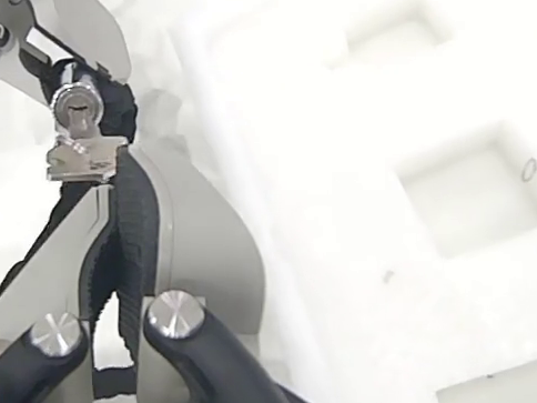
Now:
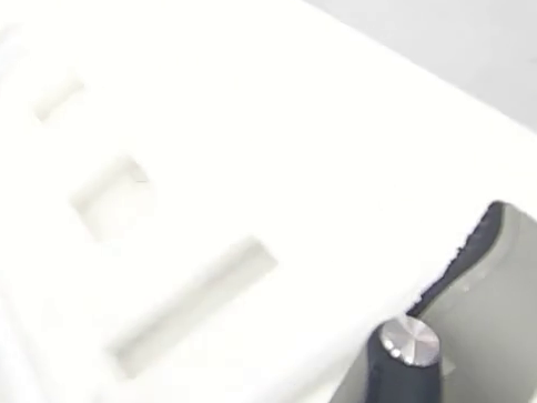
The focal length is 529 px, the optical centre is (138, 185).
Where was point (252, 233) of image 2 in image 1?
out of view
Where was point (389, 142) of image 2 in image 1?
out of view
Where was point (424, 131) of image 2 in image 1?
out of view
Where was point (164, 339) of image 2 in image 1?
out of view
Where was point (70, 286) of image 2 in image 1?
[396, 297]
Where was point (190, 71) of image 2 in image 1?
out of view
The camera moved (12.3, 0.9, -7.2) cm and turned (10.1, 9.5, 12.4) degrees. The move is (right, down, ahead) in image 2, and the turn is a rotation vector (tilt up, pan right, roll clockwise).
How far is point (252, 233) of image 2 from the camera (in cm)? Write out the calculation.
Same point in image 1: out of view, so can't triangulate
Depth by eye: about 27.4 cm
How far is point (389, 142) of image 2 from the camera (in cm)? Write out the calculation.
Same point in image 1: out of view, so can't triangulate
Depth by eye: about 27.6 cm
